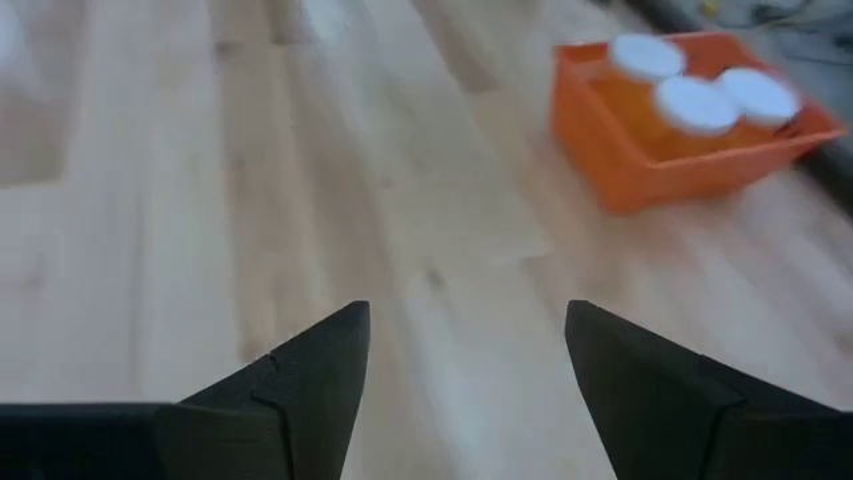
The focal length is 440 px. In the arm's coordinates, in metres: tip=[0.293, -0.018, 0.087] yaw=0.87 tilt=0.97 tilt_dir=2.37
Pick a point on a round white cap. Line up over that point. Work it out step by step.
Round white cap: at (765, 99)
Going straight down, the gripper lands at: (427, 417)
Gap right in the picture ≈ 0.189 m
Gap up in the picture ≈ 0.166 m
Picture right, in the arm's axes = (cos(yaw), sin(yaw)) = (cos(0.87), sin(0.87)) = (0.645, 0.764)
Picture up, in the arm's axes = (-sin(yaw), cos(yaw)) = (-0.764, 0.645)
Move = gap right × picture right + gap up × picture up = 0.189 × (0.645, 0.764) + 0.166 × (-0.764, 0.645) = (-0.005, 0.251) m
New position = tip + move = (0.293, -0.018) + (-0.005, 0.251) = (0.288, 0.233) m
Length of the move = √((-0.005)² + 0.251²) = 0.251 m
Already lined up (within 0.02 m)? 0.251 ≥ 0.02, so no
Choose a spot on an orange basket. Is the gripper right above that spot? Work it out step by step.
Orange basket: at (637, 182)
Going straight down, the gripper lands at: (427, 417)
Gap right in the picture ≈ 0.112 m
Gap up in the picture ≈ 0.120 m
Picture right, in the arm's axes = (cos(yaw), sin(yaw)) = (cos(0.87), sin(0.87)) = (0.645, 0.764)
Picture up, in the arm's axes = (-sin(yaw), cos(yaw)) = (-0.764, 0.645)
Move = gap right × picture right + gap up × picture up = 0.112 × (0.645, 0.764) + 0.120 × (-0.764, 0.645) = (-0.019, 0.163) m
New position = tip + move = (0.293, -0.018) + (-0.019, 0.163) = (0.274, 0.145) m
Length of the move = √((-0.019)² + 0.163²) = 0.164 m
Lined up (within 0.02 m)? 0.164 ≥ 0.02, so no
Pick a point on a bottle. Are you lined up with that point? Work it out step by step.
Bottle: at (697, 114)
Going straight down, the gripper lands at: (427, 417)
Gap right in the picture ≈ 0.145 m
Gap up in the picture ≈ 0.151 m
Picture right, in the arm's axes = (cos(yaw), sin(yaw)) = (cos(0.87), sin(0.87)) = (0.645, 0.764)
Picture up, in the arm's axes = (-sin(yaw), cos(yaw)) = (-0.764, 0.645)
Move = gap right × picture right + gap up × picture up = 0.145 × (0.645, 0.764) + 0.151 × (-0.764, 0.645) = (-0.022, 0.208) m
New position = tip + move = (0.293, -0.018) + (-0.022, 0.208) = (0.271, 0.190) m
Length of the move = √((-0.022)² + 0.208²) = 0.209 m
Lined up (within 0.02 m)? 0.209 ≥ 0.02, so no
